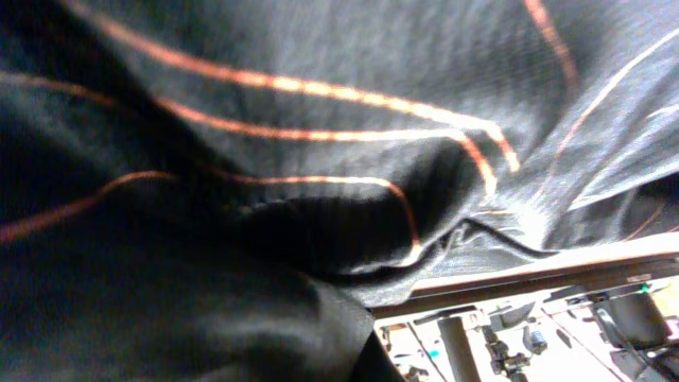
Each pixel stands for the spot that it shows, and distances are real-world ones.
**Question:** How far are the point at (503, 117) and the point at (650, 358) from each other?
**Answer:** 46.2 centimeters

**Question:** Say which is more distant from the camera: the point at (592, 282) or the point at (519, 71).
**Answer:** the point at (592, 282)

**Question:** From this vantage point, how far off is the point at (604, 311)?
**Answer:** 40.0 centimeters

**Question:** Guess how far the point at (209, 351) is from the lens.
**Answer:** 6.3 centimeters

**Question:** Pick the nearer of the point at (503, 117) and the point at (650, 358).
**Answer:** the point at (503, 117)

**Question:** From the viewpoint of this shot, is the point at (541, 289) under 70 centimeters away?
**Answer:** yes

